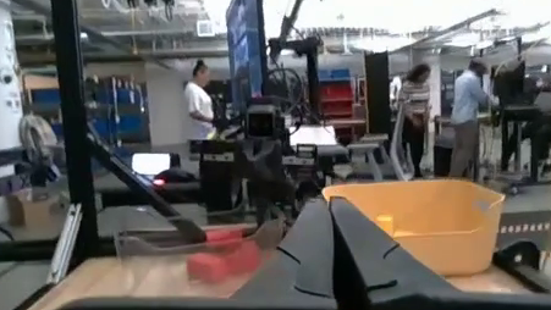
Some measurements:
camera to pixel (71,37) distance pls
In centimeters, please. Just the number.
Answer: 69.5
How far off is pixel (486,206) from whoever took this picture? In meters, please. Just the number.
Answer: 0.673
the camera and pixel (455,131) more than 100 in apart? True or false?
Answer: true
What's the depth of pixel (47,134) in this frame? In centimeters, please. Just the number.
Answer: 351.8
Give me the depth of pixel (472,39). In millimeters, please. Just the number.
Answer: 5198
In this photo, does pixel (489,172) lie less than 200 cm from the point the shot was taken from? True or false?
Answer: false
